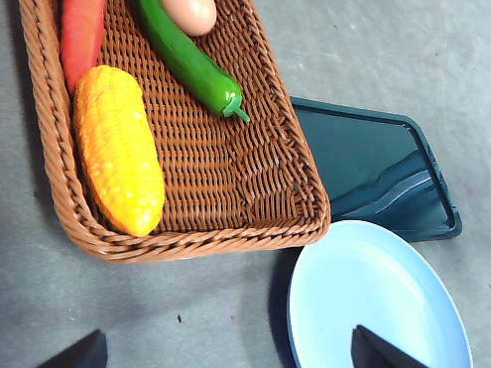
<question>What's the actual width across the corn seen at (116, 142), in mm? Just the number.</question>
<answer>44</answer>
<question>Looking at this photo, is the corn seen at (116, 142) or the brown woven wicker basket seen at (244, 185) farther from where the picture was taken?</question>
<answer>brown woven wicker basket</answer>
